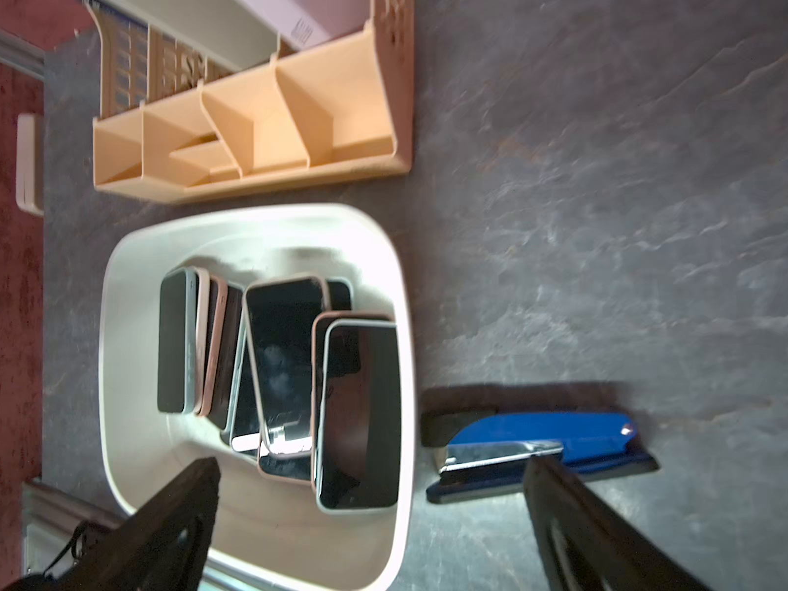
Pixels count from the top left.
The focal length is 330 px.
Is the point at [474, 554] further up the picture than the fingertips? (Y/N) N.
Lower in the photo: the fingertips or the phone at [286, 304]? The fingertips are lower in the photo.
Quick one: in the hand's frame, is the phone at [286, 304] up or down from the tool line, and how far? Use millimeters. The gripper's vertical error to the phone at [286, 304], expressed in its own frame, is 66 millimeters down.
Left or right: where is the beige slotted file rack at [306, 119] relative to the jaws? The beige slotted file rack at [306, 119]? left.
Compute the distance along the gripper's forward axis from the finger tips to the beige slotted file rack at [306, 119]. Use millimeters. Estimated 259 millimeters.
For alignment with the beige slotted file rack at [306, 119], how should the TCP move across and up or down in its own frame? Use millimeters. It's 57 millimeters to the left and 82 millimeters up in the gripper's frame.
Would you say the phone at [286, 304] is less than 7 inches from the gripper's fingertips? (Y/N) N
